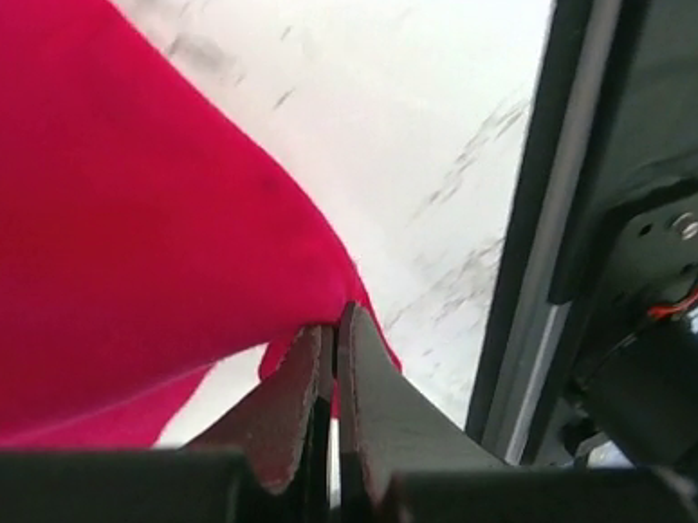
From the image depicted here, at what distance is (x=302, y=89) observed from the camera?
168 mm

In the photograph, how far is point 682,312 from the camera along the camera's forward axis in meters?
0.327

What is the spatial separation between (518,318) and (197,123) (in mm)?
185

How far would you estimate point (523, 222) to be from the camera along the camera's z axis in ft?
0.820

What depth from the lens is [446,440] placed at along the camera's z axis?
0.082 m

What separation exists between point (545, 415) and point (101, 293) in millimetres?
259

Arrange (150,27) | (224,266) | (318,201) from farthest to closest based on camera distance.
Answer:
1. (318,201)
2. (224,266)
3. (150,27)

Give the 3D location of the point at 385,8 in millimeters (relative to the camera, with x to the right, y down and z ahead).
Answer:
(8, -59, 164)

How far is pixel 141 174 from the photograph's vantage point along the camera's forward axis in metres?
0.150

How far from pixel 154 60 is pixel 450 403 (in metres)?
0.219

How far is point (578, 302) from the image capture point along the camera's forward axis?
0.300m

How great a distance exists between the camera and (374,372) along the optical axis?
107 mm

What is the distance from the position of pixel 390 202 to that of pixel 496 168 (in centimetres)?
3.9

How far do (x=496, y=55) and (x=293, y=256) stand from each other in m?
0.080

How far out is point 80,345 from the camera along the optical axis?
0.166 m

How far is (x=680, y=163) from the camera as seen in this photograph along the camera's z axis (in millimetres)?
264

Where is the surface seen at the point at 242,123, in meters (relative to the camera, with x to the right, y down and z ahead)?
(-0.025, -0.033, 0.166)

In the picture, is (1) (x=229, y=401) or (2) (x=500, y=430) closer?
(1) (x=229, y=401)

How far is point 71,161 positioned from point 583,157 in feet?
0.556

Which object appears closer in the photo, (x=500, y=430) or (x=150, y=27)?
(x=150, y=27)

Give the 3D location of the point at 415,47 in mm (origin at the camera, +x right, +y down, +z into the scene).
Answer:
(17, -54, 176)

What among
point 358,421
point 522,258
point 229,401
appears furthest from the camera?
point 522,258

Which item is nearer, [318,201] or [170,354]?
[170,354]
